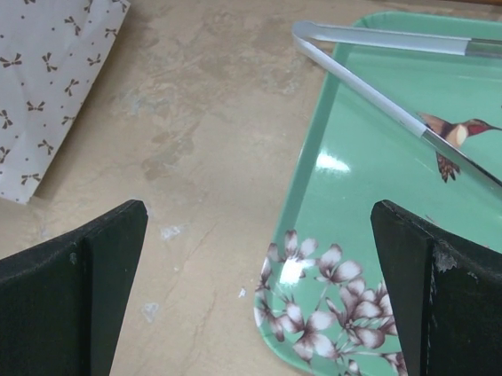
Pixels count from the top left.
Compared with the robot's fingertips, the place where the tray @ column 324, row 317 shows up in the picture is lower.
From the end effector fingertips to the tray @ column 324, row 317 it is 0.184 m.
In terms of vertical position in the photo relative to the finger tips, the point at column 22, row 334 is further down.
